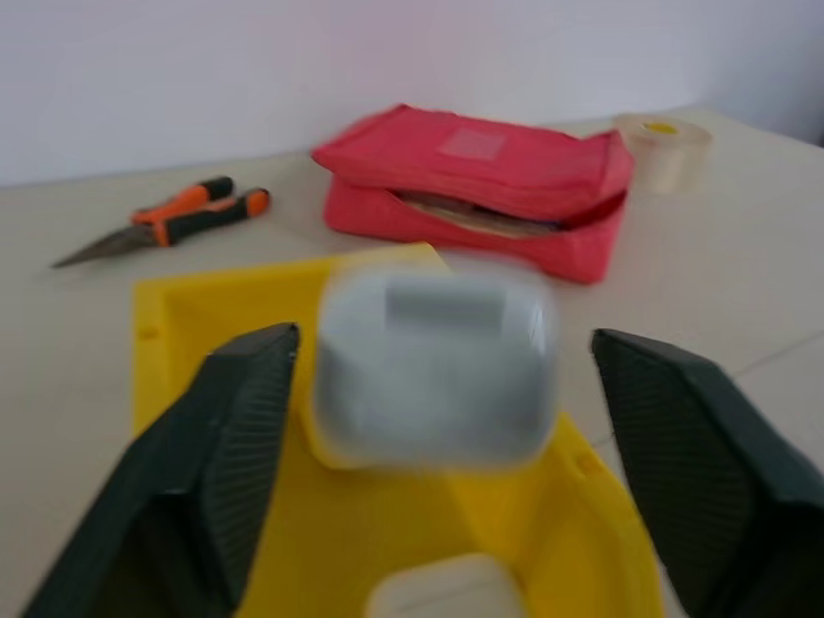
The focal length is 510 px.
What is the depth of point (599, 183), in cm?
34.1
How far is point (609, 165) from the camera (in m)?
0.37
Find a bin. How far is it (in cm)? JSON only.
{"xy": [168, 334], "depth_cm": 20.2}
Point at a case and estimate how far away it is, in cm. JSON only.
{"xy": [431, 359], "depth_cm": 9.3}
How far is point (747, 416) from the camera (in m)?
0.07
